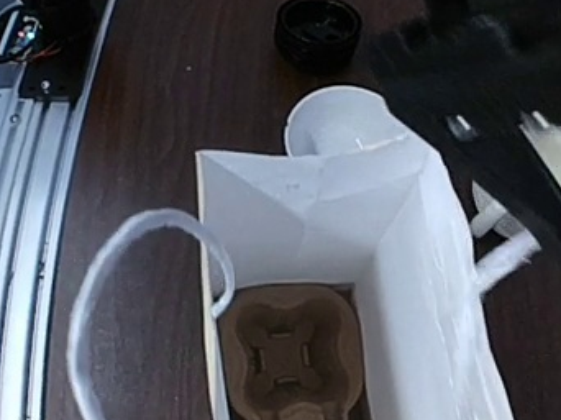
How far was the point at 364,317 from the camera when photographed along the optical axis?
408 millimetres

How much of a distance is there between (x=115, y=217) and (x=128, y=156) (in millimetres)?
64

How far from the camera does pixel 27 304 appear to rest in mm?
457

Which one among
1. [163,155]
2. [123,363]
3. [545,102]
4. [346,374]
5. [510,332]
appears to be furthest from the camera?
[163,155]

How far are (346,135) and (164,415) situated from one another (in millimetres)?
304

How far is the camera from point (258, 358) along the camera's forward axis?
43.4cm

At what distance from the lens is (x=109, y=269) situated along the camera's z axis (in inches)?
18.80

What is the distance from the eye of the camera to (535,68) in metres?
0.08

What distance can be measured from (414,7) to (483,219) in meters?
0.32

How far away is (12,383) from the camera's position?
1.399 feet

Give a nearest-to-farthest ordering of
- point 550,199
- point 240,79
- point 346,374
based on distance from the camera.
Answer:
point 550,199, point 346,374, point 240,79

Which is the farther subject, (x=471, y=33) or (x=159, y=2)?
(x=159, y=2)

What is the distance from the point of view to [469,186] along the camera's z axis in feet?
1.79

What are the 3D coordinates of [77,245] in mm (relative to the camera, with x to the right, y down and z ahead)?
(-185, 30, 485)

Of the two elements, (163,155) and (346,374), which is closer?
(346,374)

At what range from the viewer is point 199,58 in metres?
0.58

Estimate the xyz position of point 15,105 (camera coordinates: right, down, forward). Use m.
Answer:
(-0.282, -0.111, 0.540)

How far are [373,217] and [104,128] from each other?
1.096ft

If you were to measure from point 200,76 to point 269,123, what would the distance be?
93mm

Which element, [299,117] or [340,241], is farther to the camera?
[299,117]

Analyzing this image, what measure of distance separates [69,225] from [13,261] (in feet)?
0.20

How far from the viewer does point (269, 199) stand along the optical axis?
10.75 inches

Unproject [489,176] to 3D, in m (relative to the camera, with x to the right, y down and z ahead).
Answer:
(0.045, -0.008, 0.116)
